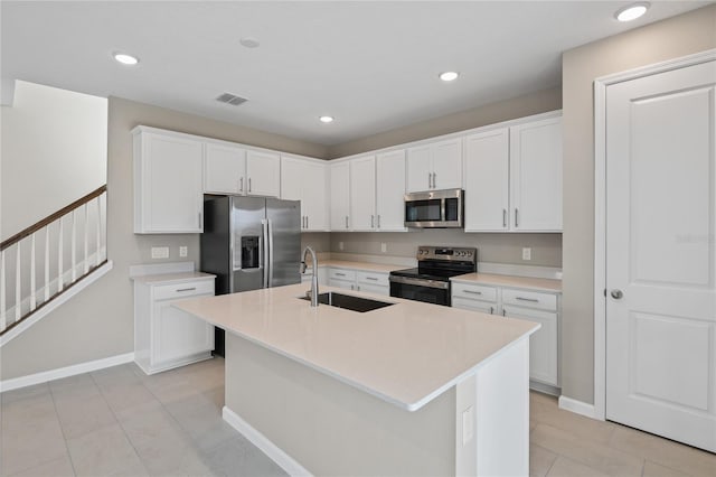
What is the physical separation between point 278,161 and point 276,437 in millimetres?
3331

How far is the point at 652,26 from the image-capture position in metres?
2.31

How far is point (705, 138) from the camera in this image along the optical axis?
214 cm

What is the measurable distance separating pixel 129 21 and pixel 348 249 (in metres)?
3.81

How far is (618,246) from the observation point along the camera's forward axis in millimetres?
2439

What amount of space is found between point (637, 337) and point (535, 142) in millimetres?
1726

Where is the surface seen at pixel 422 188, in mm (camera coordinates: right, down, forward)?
(730, -565, 4070)

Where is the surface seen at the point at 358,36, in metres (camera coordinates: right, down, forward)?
(0.00, -1.40, 2.48)

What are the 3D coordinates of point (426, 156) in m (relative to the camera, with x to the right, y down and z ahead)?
(0.77, -0.92, 4.02)

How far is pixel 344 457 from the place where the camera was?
67.9 inches

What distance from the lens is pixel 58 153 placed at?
4492mm

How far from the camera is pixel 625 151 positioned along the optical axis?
2.40m

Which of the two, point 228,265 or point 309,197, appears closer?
point 228,265

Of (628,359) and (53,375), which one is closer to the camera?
(628,359)

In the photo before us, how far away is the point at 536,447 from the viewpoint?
7.28ft

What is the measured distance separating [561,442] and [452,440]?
1.42m

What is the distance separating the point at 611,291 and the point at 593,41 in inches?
69.2

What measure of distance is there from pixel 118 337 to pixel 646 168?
478cm

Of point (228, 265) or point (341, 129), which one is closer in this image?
point (228, 265)

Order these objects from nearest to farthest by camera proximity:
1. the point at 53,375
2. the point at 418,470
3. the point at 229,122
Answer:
the point at 418,470, the point at 53,375, the point at 229,122

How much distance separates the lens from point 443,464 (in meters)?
1.36

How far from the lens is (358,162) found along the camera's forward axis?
15.7ft

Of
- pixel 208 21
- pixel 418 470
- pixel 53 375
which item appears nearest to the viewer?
pixel 418 470
